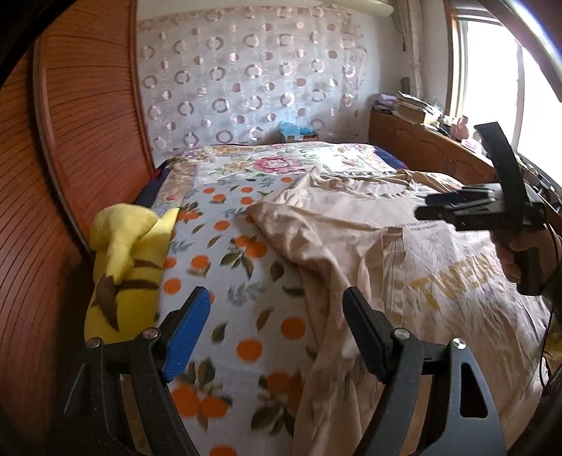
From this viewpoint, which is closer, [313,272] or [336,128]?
[313,272]

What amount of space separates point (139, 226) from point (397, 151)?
6.858ft

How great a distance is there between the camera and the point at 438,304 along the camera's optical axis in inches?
6.49

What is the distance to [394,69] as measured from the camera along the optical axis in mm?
1587

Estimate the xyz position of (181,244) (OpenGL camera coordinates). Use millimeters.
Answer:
(-114, -11, -244)

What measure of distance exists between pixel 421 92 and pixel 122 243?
253.8 centimetres

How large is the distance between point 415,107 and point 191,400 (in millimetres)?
2106

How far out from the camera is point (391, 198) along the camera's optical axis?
317 mm

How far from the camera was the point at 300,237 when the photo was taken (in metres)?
0.234

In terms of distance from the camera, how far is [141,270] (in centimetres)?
32.4

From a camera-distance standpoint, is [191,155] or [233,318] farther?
[191,155]

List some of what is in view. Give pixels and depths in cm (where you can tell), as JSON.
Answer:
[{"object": "cluttered wooden shelf", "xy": [422, 140], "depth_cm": 136.9}, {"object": "yellow plush toy", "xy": [126, 267], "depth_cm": 30.1}, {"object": "wooden wardrobe", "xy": [70, 175]}, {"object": "floral cover", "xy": [281, 165], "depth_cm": 107.0}, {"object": "orange-print sheet", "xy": [228, 267], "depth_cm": 21.8}, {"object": "beige T-shirt", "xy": [439, 267], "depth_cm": 20.2}]

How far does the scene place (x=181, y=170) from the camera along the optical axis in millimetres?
987

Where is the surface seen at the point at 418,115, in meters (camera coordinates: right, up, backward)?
(1.206, 1.018, -1.328)

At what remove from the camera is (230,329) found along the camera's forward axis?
164mm

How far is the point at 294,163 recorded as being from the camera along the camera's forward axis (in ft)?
3.599

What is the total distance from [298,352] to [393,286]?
4.51 inches
